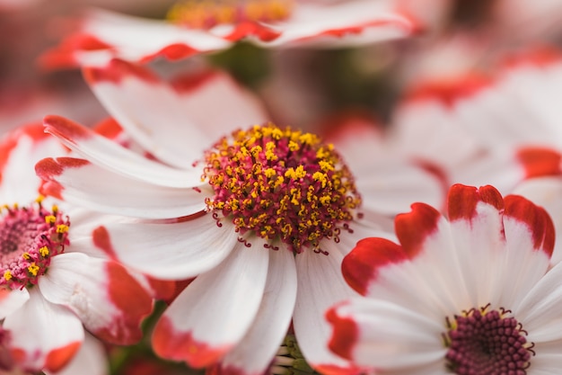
How long is the flower disc floret at (282, 186) in reality?
1.4 centimetres
Which has more distance from the camera: the flower disc floret at (282, 186) or the white and red petal at (128, 40)?
Options: the flower disc floret | the white and red petal
the white and red petal
